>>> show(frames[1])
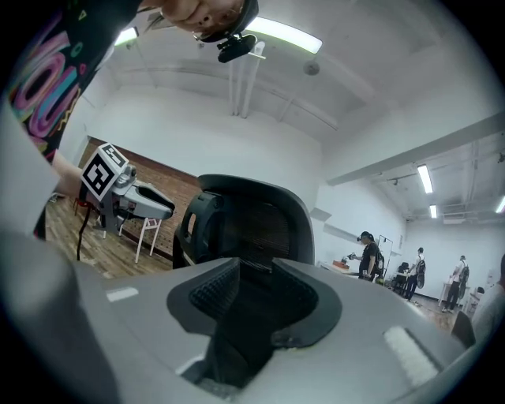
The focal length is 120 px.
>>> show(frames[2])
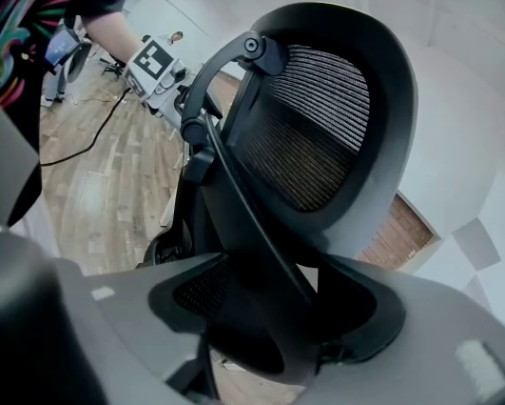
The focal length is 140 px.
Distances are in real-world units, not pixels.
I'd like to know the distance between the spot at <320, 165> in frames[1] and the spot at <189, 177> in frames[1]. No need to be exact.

2.4 meters

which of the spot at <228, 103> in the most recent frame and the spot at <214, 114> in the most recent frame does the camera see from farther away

the spot at <228, 103> in the most recent frame

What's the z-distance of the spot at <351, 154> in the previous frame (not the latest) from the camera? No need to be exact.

1.4 meters

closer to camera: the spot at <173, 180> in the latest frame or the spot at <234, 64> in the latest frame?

the spot at <173, 180> in the latest frame

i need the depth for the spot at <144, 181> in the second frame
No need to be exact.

1.2 meters

